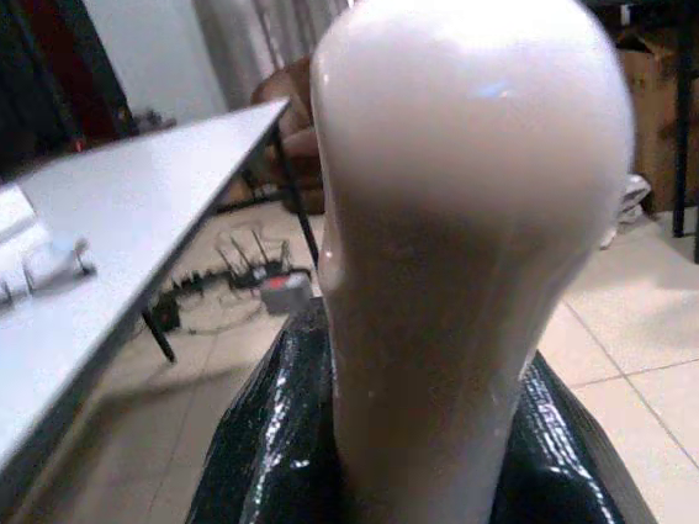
Operator: Next: the point at (635, 385) or the point at (472, 24), which is closer to the camera?
Robot: point at (472, 24)
Operator: Next: the point at (91, 340) or the point at (460, 188), which is closer to the camera?
Robot: point at (460, 188)
Operator: Next: the point at (670, 406) or the point at (43, 329), which is closer to the camera?
Robot: point at (43, 329)
Operator: I'd like the distance from the camera to the point at (534, 408). In inches, please. Digits only.
Robot: 2.5
